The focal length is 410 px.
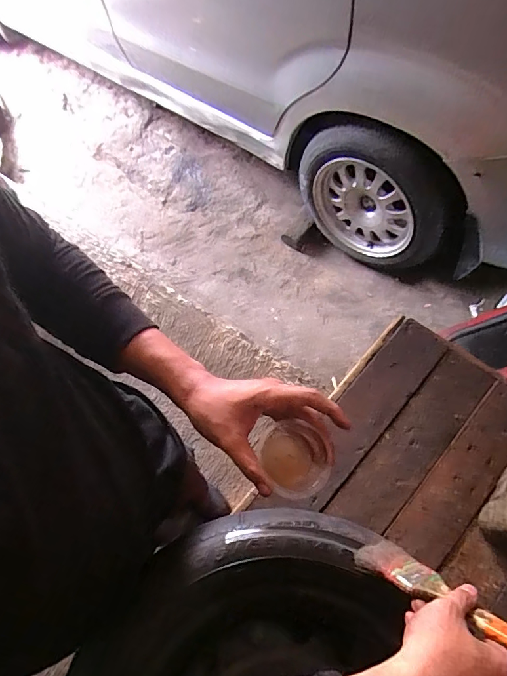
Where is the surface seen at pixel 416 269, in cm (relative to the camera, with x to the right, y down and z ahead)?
(59.6, -24.4, 154.3)

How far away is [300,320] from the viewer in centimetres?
161.6

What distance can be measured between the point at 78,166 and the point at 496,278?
178.2 centimetres

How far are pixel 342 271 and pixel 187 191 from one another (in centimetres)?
76.7

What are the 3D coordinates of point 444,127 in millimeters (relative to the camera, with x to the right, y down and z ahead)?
(484, -526, 1110)

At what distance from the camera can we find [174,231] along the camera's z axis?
1.78 meters

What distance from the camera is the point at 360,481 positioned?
0.68 metres

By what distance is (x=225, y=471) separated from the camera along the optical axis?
1.31 meters

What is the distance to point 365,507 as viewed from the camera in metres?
0.66

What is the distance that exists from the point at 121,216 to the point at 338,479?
1.53m

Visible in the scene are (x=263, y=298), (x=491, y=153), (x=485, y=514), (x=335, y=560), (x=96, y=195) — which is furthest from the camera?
(x=96, y=195)

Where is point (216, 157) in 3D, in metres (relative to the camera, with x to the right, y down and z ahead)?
(-0.166, -0.801, 1.956)

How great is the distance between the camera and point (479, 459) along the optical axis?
26.77 inches

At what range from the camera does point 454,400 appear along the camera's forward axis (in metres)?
0.72

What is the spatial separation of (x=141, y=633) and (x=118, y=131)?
203.2 cm

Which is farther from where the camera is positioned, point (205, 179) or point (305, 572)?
point (205, 179)

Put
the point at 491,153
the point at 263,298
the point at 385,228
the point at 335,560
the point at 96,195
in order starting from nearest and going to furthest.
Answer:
the point at 335,560, the point at 491,153, the point at 385,228, the point at 263,298, the point at 96,195

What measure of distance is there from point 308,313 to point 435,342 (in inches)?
33.82

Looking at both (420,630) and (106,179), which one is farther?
(106,179)

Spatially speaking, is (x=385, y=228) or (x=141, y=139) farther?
(x=141, y=139)

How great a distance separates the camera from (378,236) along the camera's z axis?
60.61 inches

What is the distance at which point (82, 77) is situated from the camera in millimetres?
2079

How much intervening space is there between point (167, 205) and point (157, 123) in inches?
17.45
